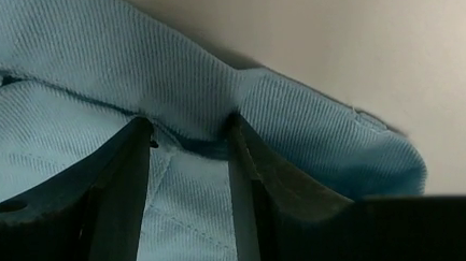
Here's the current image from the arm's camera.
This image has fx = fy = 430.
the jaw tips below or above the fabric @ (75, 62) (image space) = below
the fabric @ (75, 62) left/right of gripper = left
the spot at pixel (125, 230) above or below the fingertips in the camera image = below
